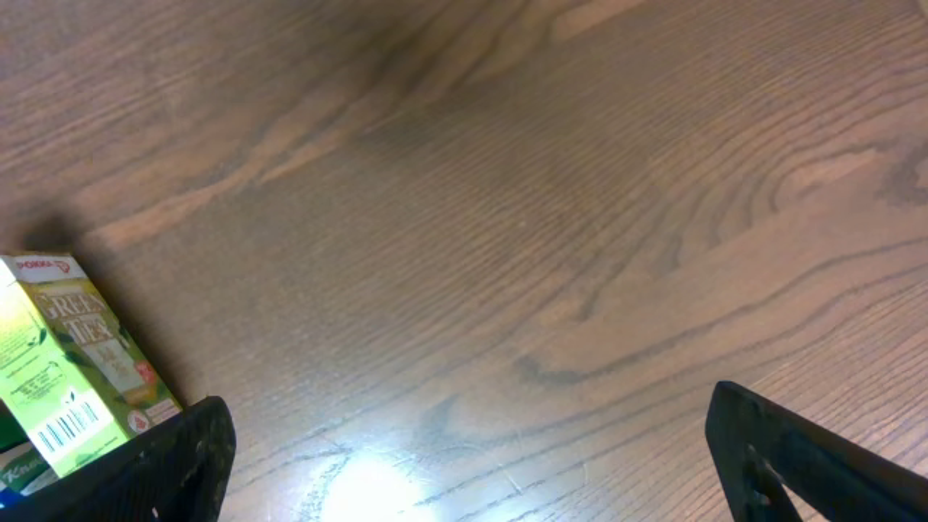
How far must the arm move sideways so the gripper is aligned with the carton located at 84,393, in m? 0.191 meters to the left to line up with the carton located at 84,393.
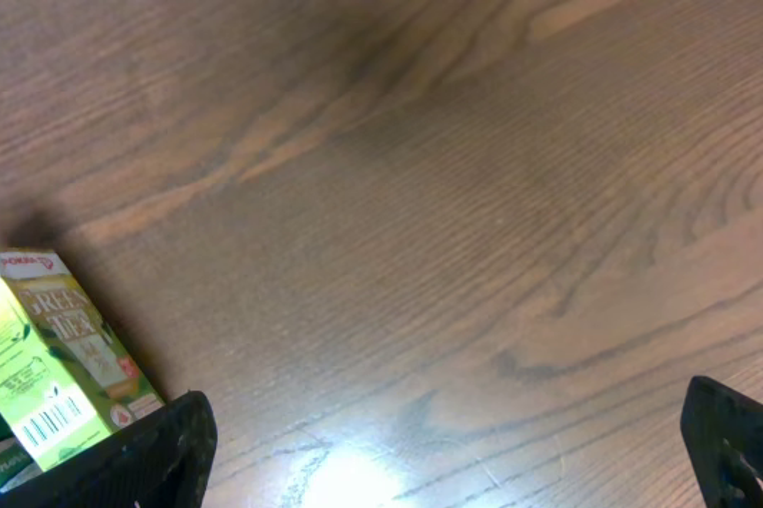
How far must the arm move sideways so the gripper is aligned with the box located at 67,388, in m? 0.190 meters to the left to line up with the box located at 67,388.
